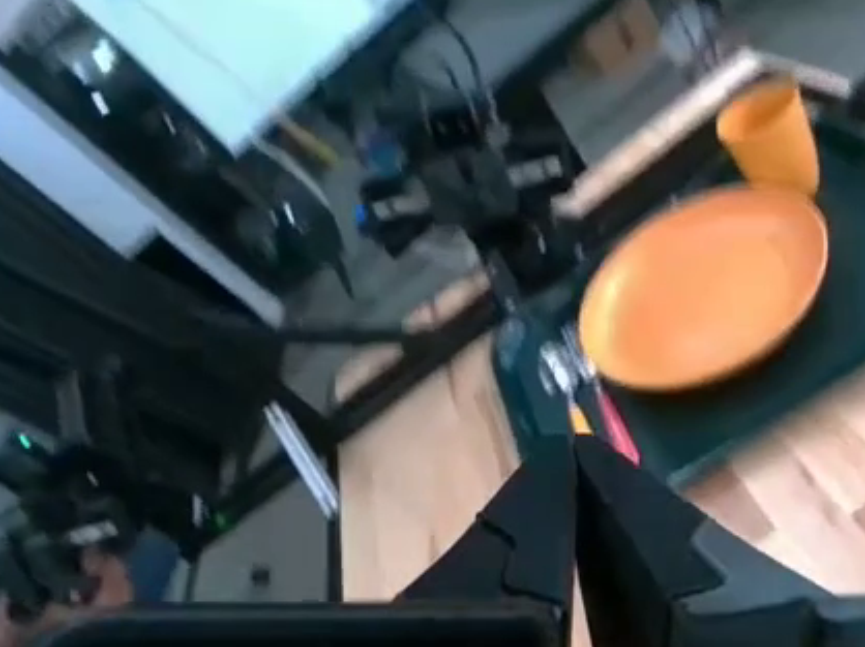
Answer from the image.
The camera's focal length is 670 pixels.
Query: Tell me how wide the cup seen at x=764, y=133 is.
Result: 7.3cm.
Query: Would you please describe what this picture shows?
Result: A tilted, slightly blurry view past dark gripper fingers shows a wooden tabletop with orange dishware and utensils on a dark green tray, with black equipment in the background.
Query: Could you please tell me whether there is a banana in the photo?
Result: No, there isn't.
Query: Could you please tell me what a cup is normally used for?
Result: Holding drinks.
Query: Along whichever side is longest, how long is the cup seen at x=764, y=133?
Result: 10.4cm.
